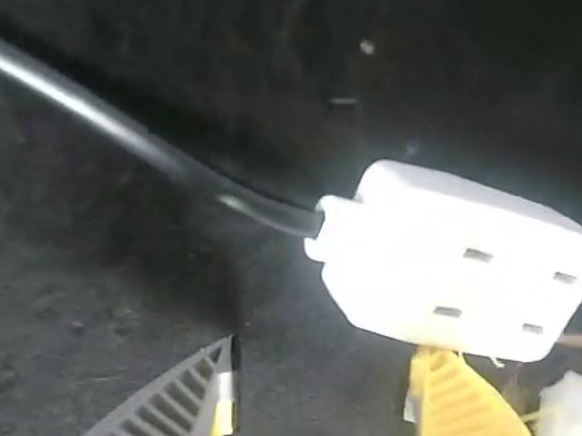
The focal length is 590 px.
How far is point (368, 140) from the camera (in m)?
0.114
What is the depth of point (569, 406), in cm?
15.8
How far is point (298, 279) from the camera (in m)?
0.128
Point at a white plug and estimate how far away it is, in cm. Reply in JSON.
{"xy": [437, 258], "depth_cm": 11.0}
